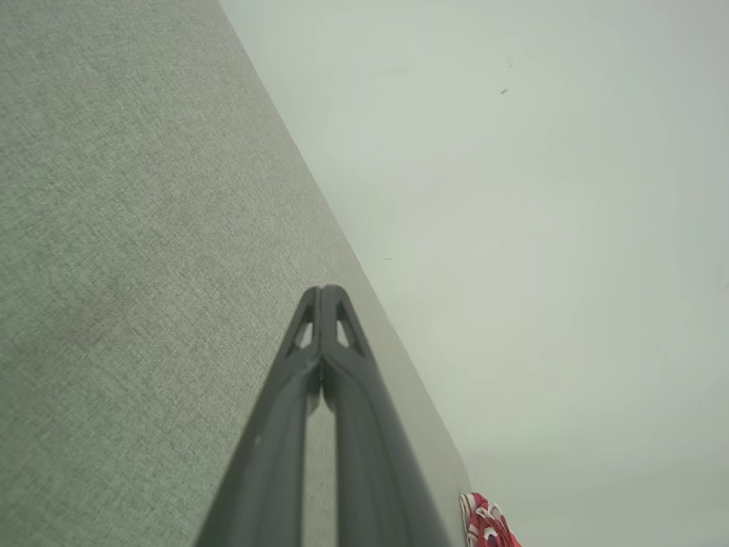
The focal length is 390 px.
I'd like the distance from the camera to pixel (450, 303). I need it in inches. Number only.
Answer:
28
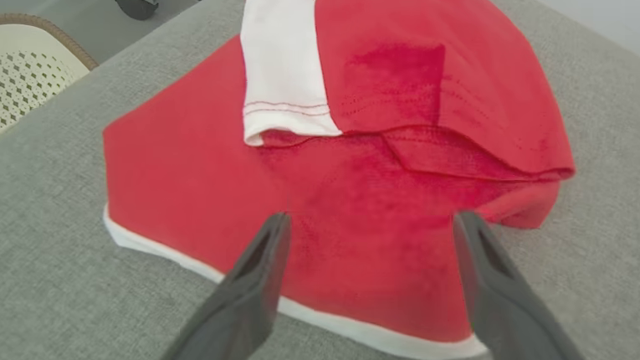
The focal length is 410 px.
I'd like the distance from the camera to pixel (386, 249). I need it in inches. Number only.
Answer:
6
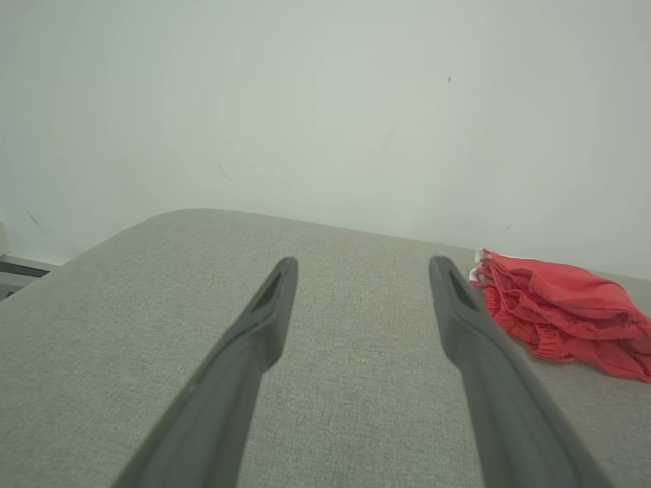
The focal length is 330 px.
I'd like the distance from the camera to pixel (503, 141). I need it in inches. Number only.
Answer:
22
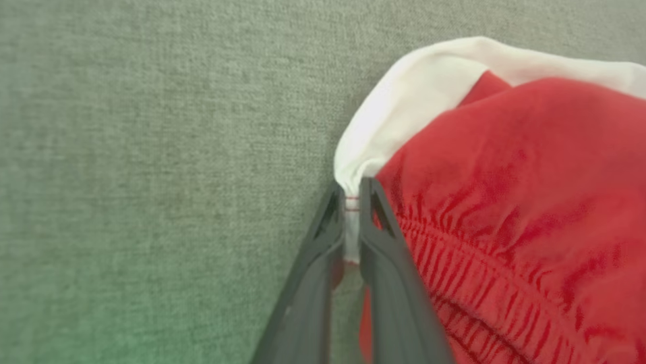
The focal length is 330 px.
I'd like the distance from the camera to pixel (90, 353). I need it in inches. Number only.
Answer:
3
